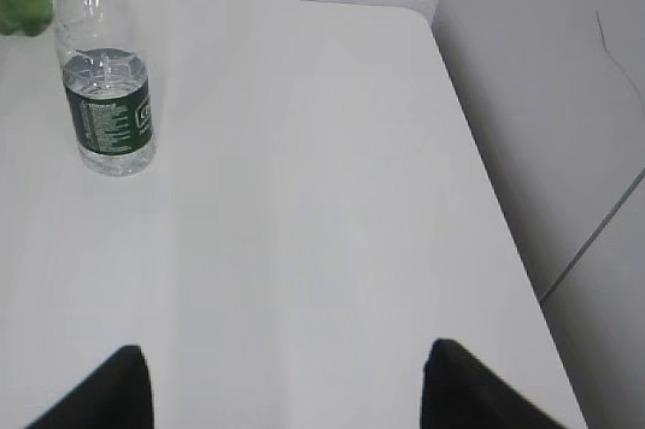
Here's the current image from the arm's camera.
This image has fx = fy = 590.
<question>Would the hand remain short of the cestbon at pixel (x=109, y=103) following a 55 cm forward move along its axis? Format: JSON</question>
<answer>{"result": false}</answer>
<question>The cestbon at pixel (x=109, y=103) sits on which side of the fingers, left or right? Format: JSON</question>
<answer>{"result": "left"}</answer>
